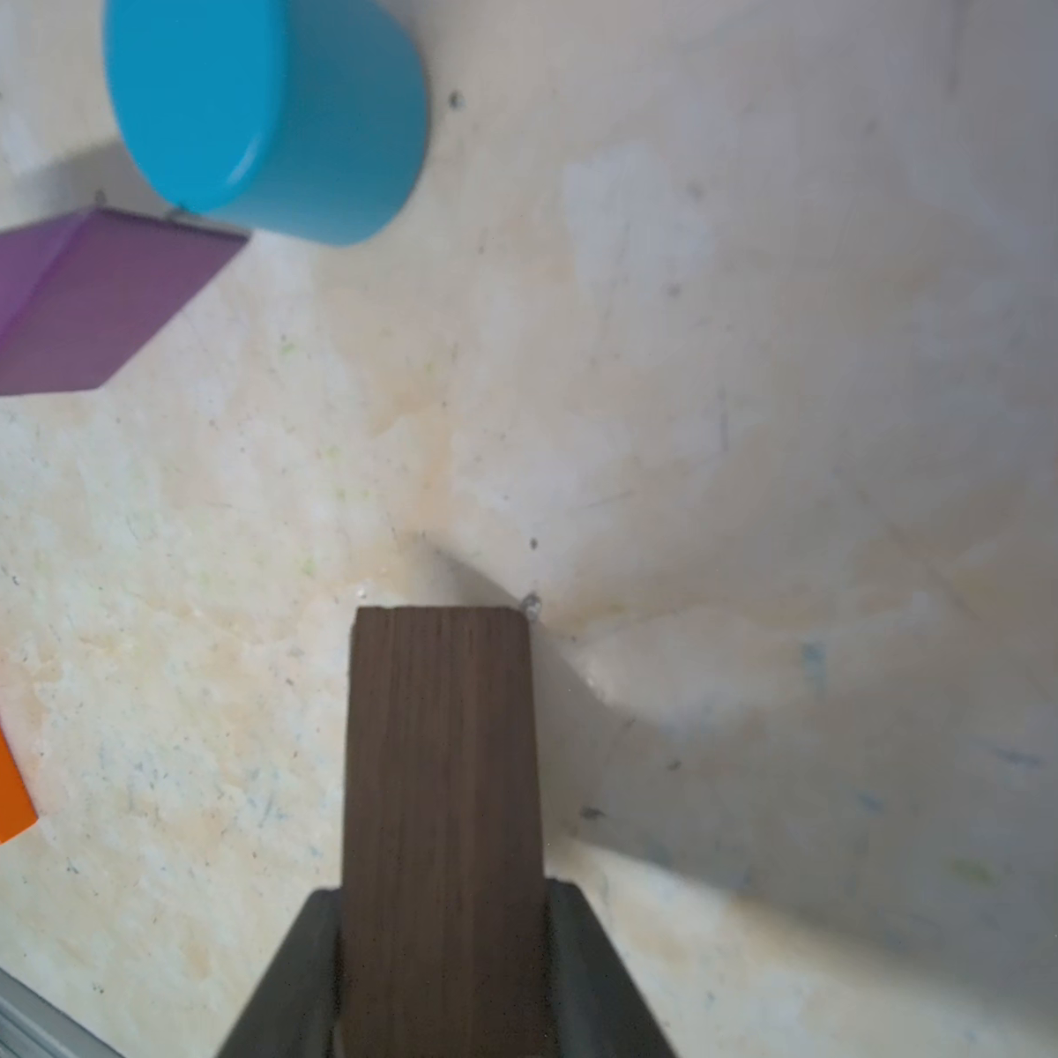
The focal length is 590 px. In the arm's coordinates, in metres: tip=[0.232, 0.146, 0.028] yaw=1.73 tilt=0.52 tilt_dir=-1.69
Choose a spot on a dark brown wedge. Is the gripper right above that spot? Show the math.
Dark brown wedge: pixel (437, 749)
Going straight down, the gripper lands at: (453, 900)
Gap right in the image ≈ -0.002 m
Gap up in the image ≈ 0.027 m
Image right, in the arm's axes = (cos(yaw), sin(yaw)) = (cos(1.73), sin(1.73)) = (-0.159, 0.987)
Image up, in the arm's axes = (-sin(yaw), cos(yaw)) = (-0.987, -0.159)
Move = gap right × image right + gap up × image up = -0.002 × (-0.159, 0.987) + 0.027 × (-0.987, -0.159) = (-0.026, -0.006) m
Target = tip + move = (0.232, 0.146) + (-0.026, -0.006) = (0.206, 0.140) m
Distance to move = √((-0.026)² + (-0.006)²) = 0.027 m
Lined up (within 0.02 m)? 0.027 ≥ 0.02, so no
